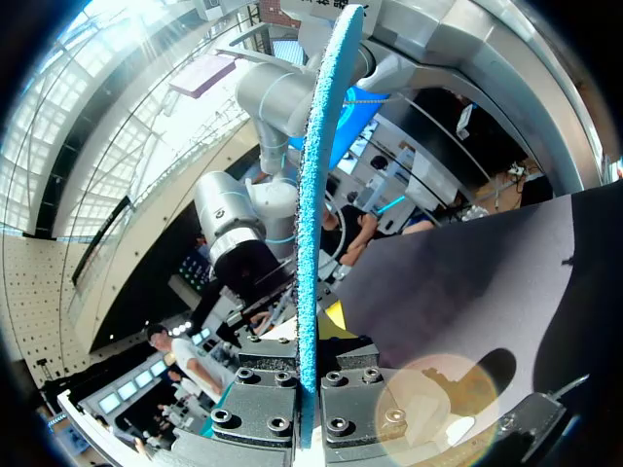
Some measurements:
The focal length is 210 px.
### Is the point at (283, 223) farther from the camera than the insole at (316, 196), or is it the other way around?
point at (283, 223)

### Is the point at (313, 250) farther from the camera than the point at (138, 288), or is it the other way around?
point at (138, 288)

### Is the point at (291, 359) farther from the camera than the point at (141, 306), or is it the other way around?
point at (141, 306)

### Checking: how far is the point at (147, 310) from my camera right now? Measure in cm. A rough figure will do. Digits only.
433

### depth of the point at (153, 362)
Measure in cm. A rough figure will do. Digits only.
372

